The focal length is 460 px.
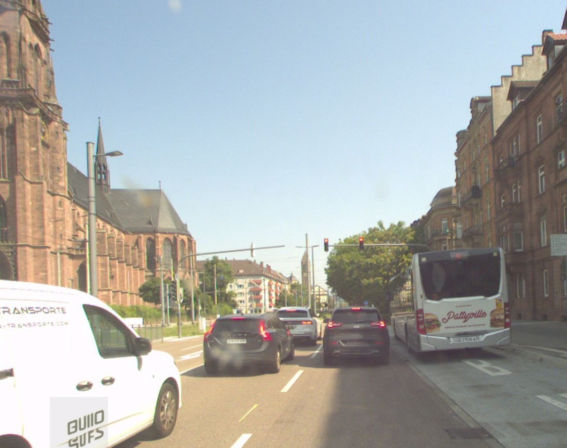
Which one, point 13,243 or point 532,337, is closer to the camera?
point 532,337

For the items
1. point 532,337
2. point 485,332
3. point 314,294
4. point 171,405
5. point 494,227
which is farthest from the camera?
point 314,294

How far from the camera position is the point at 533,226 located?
101 ft

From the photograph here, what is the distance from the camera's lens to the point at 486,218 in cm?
4215

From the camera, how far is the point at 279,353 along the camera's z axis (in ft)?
37.0

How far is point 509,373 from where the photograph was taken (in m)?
8.80

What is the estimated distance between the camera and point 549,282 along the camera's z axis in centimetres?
2804

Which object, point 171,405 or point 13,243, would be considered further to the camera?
point 13,243

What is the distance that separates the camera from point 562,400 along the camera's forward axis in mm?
6025

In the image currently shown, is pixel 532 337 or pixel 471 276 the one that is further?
pixel 532 337

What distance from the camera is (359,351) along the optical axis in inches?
452

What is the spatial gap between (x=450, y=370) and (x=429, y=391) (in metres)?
2.82

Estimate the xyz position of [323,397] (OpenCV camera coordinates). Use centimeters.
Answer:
(70, 293, 743)

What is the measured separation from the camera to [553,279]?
90.6 feet

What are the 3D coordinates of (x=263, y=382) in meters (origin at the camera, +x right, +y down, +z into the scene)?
(-0.42, 3.36, 9.56)

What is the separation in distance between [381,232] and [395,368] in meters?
58.4

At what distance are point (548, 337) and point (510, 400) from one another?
1255 centimetres

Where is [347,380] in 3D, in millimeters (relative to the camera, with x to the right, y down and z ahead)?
(1399, 3340, 9432)

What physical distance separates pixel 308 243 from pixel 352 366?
3992 cm

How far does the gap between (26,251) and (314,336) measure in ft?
201

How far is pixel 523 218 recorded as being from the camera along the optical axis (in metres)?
32.2

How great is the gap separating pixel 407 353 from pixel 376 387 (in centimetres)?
644

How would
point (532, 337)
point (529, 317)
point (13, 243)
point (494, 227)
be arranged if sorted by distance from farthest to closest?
point (13, 243) > point (494, 227) > point (529, 317) > point (532, 337)
